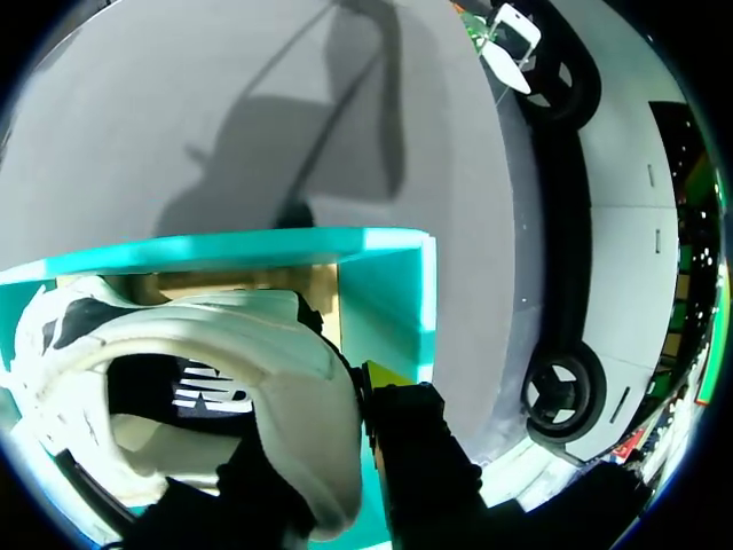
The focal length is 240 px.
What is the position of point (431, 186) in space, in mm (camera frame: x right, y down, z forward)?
(86, -100, 259)

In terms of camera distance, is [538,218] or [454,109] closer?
[454,109]

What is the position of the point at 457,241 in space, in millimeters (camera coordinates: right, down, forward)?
(123, -39, 279)

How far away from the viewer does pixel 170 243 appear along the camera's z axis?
0.065 meters

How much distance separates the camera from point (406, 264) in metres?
0.113

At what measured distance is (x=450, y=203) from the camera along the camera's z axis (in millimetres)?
270

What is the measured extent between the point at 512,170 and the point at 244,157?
1780 mm

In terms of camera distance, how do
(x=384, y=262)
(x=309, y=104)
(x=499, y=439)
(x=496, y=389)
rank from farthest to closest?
(x=499, y=439)
(x=496, y=389)
(x=309, y=104)
(x=384, y=262)

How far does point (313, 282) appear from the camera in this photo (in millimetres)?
221

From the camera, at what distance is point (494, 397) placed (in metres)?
0.350

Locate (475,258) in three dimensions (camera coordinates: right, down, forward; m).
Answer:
(0.156, -0.019, 0.292)

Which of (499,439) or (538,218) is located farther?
(499,439)

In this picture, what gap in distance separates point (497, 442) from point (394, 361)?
269.5cm

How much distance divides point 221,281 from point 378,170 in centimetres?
18.8

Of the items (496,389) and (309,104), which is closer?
(309,104)

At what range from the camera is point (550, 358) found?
1.536m

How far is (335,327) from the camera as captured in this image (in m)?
0.233

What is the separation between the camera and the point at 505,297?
0.325 meters

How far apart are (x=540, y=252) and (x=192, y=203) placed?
6.893 ft

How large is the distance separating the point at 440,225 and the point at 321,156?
0.502 ft

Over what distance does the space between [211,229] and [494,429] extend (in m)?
2.454

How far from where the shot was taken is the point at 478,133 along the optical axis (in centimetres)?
28.1

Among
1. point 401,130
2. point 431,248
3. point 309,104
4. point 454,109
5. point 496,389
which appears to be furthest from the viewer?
point 496,389
